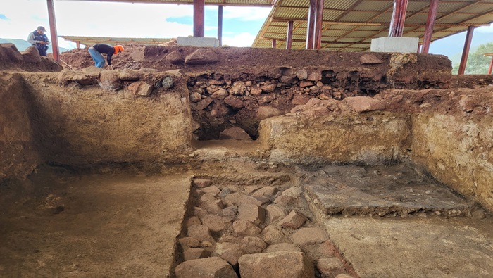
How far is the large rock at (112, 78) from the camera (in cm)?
268.6
